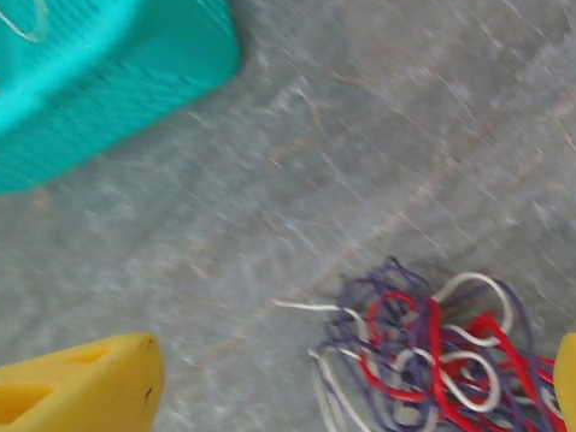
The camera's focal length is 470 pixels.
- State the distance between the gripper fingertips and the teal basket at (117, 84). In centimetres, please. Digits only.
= 17.8
